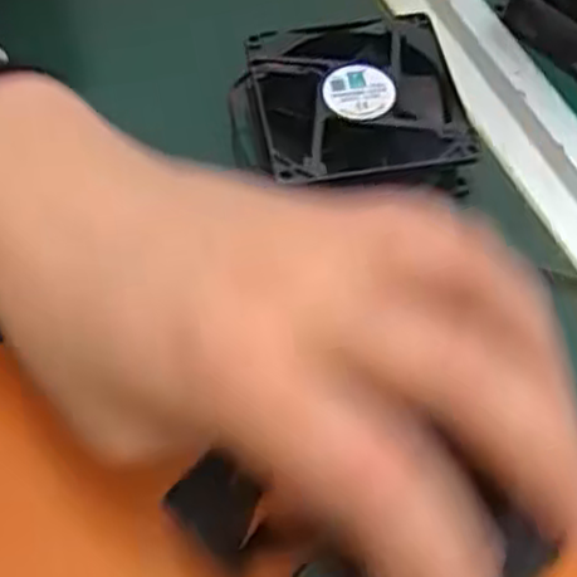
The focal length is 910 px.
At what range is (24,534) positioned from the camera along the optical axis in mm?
285

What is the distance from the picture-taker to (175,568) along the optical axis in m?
0.276

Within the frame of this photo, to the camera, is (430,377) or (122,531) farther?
(122,531)

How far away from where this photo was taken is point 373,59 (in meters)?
0.369

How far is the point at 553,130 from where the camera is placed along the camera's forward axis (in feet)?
1.264

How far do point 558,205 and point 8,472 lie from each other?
0.230 metres

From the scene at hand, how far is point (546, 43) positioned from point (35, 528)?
0.290m

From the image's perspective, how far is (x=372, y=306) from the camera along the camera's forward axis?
0.192 metres

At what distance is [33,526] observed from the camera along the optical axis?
0.939 feet

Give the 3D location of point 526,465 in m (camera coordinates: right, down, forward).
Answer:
(0.046, 0.034, 0.180)

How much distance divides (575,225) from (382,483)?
0.222m

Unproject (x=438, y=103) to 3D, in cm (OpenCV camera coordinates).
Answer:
(5.9, -7.3, 35.9)

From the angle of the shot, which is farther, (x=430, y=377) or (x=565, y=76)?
(x=565, y=76)

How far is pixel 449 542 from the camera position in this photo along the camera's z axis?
6.91 inches

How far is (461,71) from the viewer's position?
0.393 meters

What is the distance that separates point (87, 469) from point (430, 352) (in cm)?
14.7

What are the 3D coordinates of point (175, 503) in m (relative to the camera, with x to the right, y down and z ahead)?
(-0.030, 0.057, 0.245)

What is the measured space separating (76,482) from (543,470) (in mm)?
159

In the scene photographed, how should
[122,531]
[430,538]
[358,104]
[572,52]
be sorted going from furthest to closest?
[572,52] → [358,104] → [122,531] → [430,538]

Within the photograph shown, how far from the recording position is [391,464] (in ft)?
0.570

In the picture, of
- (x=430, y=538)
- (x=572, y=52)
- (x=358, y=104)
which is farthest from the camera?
(x=572, y=52)

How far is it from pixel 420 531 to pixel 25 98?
14.8 cm
